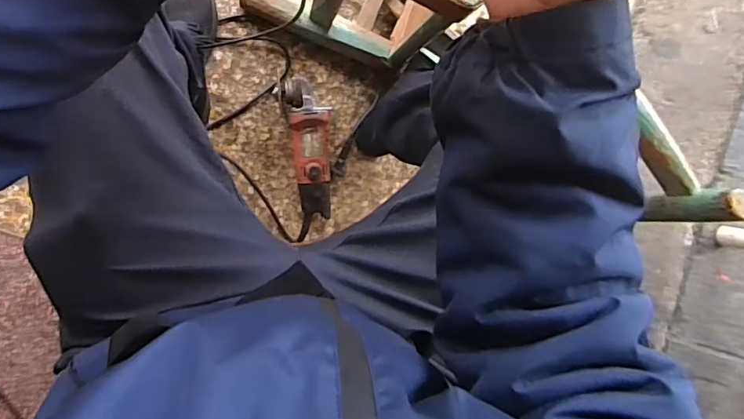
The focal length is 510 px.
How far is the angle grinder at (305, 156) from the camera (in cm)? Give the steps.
Endpoints: (282, 79), (304, 240)
Physical size ≈ 29.1 cm
Size in pixels = √((304 − 282)² + (240 − 79)²) = 162 px
Depth = focal length × physical size ÷ size in pixels = 510 × 29.1 ÷ 162 = 91.6 cm
